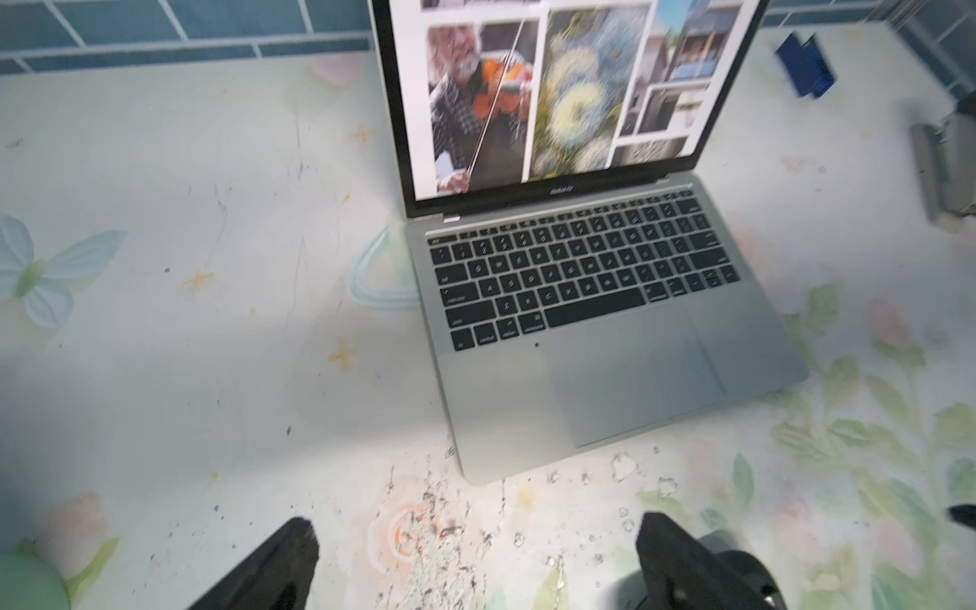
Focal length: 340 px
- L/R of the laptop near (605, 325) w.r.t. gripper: right
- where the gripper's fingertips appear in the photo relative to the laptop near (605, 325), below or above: below
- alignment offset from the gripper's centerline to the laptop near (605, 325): 10.9 cm to the right; 4.4 cm down
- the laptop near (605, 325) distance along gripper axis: 19.9 cm
